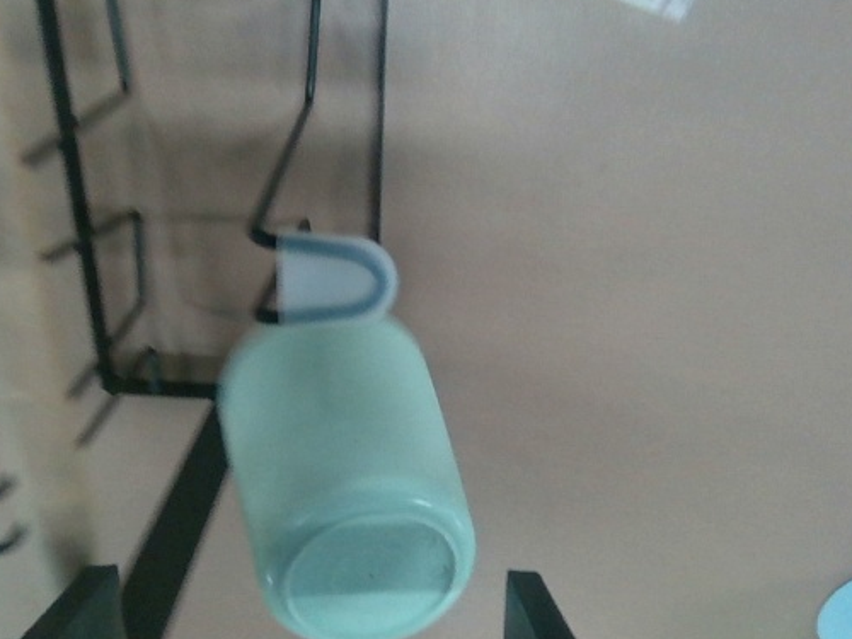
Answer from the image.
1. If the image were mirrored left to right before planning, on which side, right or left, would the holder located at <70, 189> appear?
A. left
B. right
B
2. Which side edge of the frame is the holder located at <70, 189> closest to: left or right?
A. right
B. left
B
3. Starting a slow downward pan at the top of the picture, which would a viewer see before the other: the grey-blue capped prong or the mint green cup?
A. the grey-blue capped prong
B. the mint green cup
A
